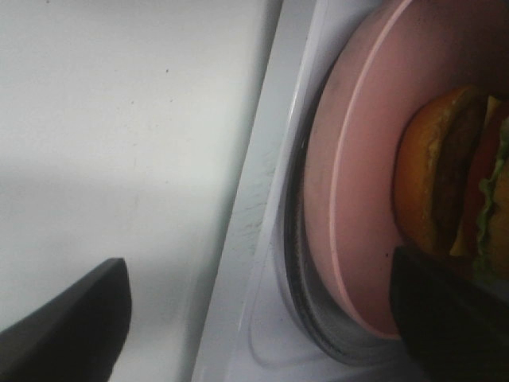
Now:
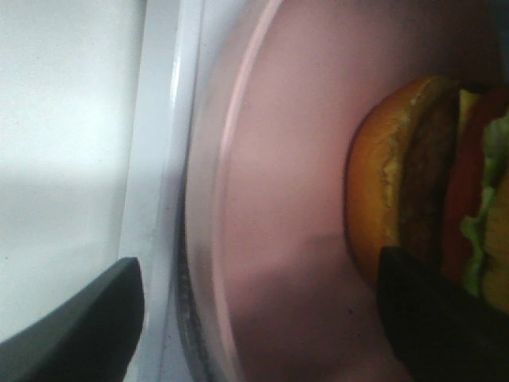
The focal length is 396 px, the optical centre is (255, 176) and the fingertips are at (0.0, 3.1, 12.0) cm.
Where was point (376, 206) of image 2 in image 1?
[420, 172]
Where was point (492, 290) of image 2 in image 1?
[494, 227]
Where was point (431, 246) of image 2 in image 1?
[456, 202]
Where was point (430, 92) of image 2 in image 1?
[466, 97]
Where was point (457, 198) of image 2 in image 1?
[479, 167]
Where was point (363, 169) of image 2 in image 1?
[413, 145]
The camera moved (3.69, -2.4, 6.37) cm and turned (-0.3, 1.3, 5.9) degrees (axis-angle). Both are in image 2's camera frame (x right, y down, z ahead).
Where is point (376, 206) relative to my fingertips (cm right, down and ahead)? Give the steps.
Same point in image 1: (420, 172)
Lens distortion: small
Without the rotation = (420, 172) rotated by (0.3, -1.3, -5.9) degrees = (408, 154)
Parallax in y = 154 - 206 = -52 px
Pixels from centre = 154 - 176 = -22 px
Depth = (focal length · move down - pixels from centre · move ahead) / parallax = (396 · (-2.4) - (-22) · 6.37) / (-52) = (-950.4 - (-140.14)) / (-52) = -810.26 / (-52) = 15.6 cm
Right of the camera = (x - centre x) · depth / focal length = (376 - 255) · 15.6 / 396 = 4.8 cm
Down from the camera = (y - centre y) · depth / focal length = (206 - 176) · 15.6 / 396 = 1.2 cm
From the fingertips = (right, down, depth) - fingertips = (4.8, 1.2, 15.6) - (0.0, 3.1, 12.0) = (4.8, -1.9, 3.6) cm
Between the fingers? no
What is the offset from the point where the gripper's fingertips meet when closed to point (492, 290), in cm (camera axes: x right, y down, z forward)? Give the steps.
Same point in image 1: (494, 227)
Lens distortion: small
Without the rotation = (494, 227) rotated by (0.3, -1.3, -5.9) degrees = (486, 200)
Parallax in y = 200 - 290 = -90 px
Pixels from centre = 200 - 176 = 24 px
Depth = (focal length · move down - pixels from centre · move ahead) / parallax = (396 · (-2.4) - 24 · 6.37) / (-90) = (-950.4 - 152.88) / (-90) = -1103.28 / (-90) = 12.3 cm
Right of the camera = (x - centre x) · depth / focal length = (492 - 255) · 12.3 / 396 = 7.4 cm
Down from the camera = (y - centre y) · depth / focal length = (290 - 176) · 12.3 / 396 = 3.5 cm
From the fingertips = (right, down, depth) - fingertips = (7.4, 3.5, 12.3) - (0.0, 3.1, 12.0) = (7.4, 0.4, 0.3) cm
Between the fingers? no
